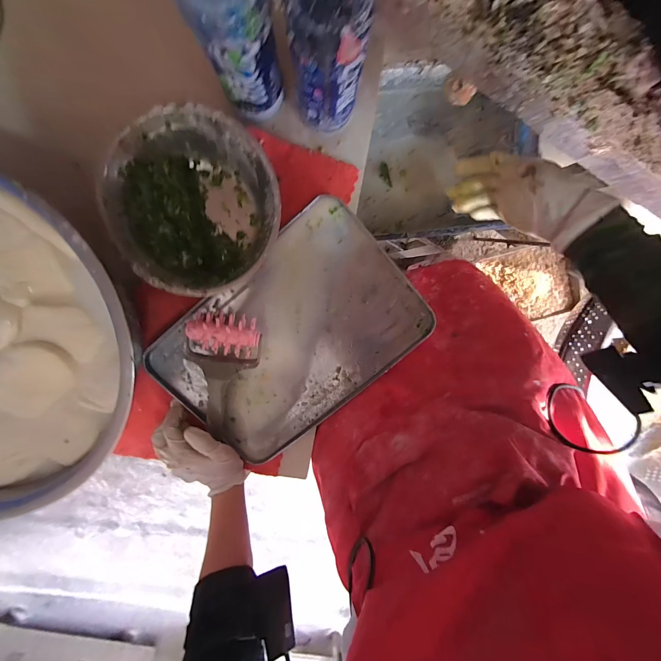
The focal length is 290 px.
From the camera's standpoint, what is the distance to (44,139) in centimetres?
36.2

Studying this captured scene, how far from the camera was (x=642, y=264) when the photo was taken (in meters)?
0.26

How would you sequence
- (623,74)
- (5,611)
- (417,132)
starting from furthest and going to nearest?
1. (5,611)
2. (417,132)
3. (623,74)

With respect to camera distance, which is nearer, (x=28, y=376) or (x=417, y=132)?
(x=28, y=376)

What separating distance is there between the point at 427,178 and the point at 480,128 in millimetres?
153

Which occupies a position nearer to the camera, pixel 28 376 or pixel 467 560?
pixel 467 560

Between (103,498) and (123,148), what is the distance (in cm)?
158.2

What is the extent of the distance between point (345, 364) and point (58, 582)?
181.9cm

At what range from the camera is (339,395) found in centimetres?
41.3

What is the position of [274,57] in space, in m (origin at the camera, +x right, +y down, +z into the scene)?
(-0.056, -0.270, 0.282)

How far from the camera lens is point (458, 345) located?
44.9 centimetres

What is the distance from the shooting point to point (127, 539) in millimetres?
1360

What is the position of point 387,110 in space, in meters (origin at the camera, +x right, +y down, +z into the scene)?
(0.120, -0.466, 0.605)

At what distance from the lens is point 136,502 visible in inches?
50.31

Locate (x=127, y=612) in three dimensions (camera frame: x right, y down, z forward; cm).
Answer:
(-102.5, 142.4, 144.1)

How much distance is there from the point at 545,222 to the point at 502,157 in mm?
95

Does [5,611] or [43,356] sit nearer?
[43,356]

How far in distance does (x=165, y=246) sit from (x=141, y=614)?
205.9cm

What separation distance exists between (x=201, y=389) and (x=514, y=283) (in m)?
1.01

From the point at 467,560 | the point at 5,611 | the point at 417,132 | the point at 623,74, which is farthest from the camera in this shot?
the point at 5,611

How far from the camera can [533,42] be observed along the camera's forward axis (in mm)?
274

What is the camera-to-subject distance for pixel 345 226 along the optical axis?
373mm

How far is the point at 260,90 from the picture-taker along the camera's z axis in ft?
0.98
